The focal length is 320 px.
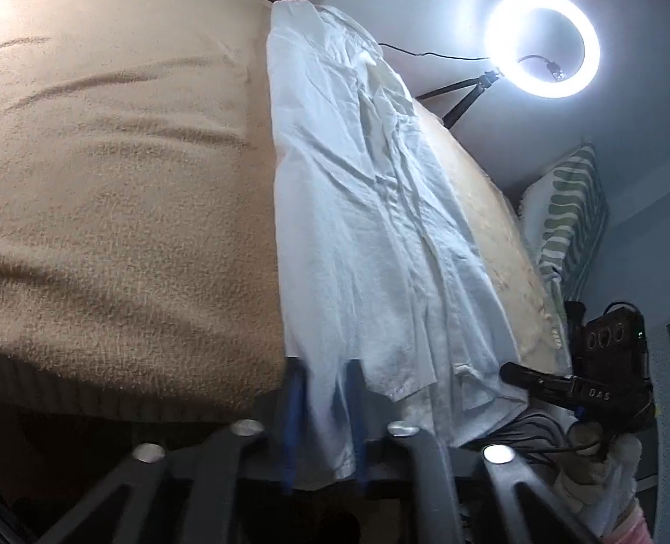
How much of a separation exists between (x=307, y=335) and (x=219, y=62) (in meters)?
0.22

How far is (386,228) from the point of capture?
20.4cm

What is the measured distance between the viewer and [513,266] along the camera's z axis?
0.49 meters

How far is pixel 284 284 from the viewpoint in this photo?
13.4 cm

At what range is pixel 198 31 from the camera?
0.21 m

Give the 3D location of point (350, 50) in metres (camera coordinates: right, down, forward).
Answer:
(0.029, -0.331, 0.395)

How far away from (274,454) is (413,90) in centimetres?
80.4

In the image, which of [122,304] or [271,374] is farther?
[271,374]

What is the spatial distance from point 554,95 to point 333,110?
65.1 centimetres

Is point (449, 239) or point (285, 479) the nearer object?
point (285, 479)

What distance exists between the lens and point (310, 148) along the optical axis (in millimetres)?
186

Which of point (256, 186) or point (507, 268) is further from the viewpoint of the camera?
point (507, 268)

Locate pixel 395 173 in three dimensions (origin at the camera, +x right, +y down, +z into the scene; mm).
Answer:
(52, -84, 263)

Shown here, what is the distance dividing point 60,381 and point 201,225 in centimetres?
8.8

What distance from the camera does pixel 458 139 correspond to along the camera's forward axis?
817 millimetres

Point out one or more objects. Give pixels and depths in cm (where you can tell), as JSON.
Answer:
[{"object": "striped pillow", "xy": [567, 219], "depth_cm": 81.0}, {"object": "ring light", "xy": [541, 44]}, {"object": "white button shirt", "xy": [364, 213], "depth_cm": 19.6}, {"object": "tan blanket", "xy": [79, 172], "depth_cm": 9.9}]

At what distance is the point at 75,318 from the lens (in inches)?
3.22

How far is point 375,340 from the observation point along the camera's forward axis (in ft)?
0.50
